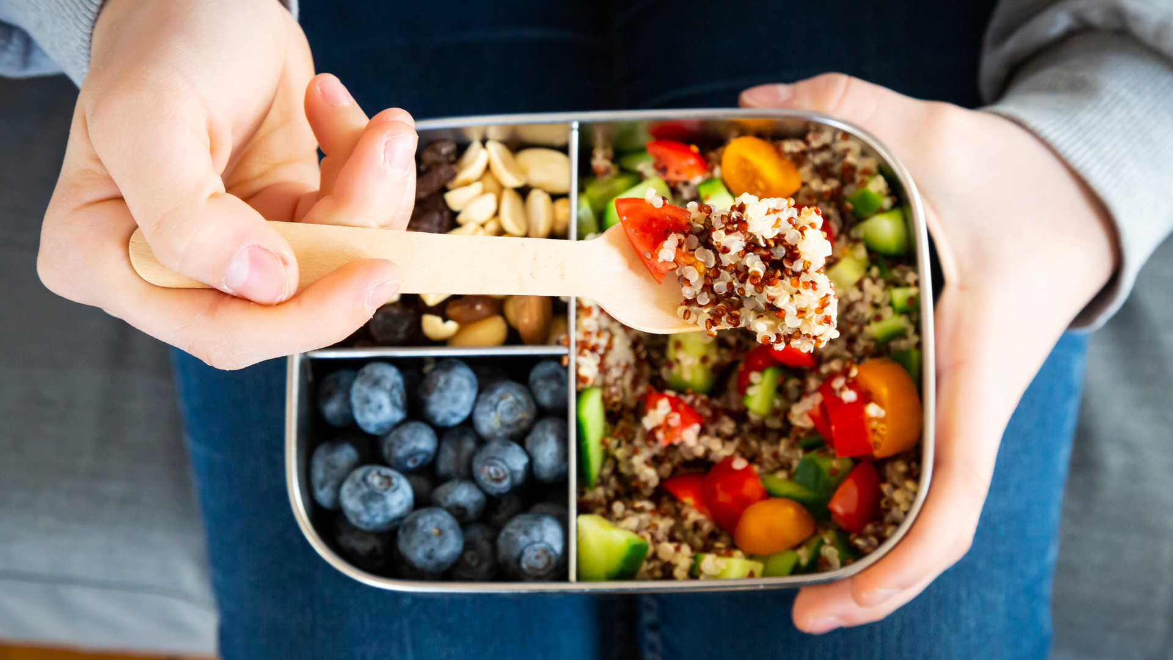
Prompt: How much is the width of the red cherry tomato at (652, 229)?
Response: About 1.8 cm.

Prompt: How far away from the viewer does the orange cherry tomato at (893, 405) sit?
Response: About 22.2 cm.

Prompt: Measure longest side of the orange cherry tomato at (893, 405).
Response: About 2.6 cm.

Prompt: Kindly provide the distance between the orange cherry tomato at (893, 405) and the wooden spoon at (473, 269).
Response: About 11.7 cm.

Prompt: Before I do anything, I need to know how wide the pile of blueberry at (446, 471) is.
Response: About 7.3 cm.

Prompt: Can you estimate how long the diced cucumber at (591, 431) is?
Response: About 2.8 cm.

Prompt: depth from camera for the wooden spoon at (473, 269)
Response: About 18.4 cm.

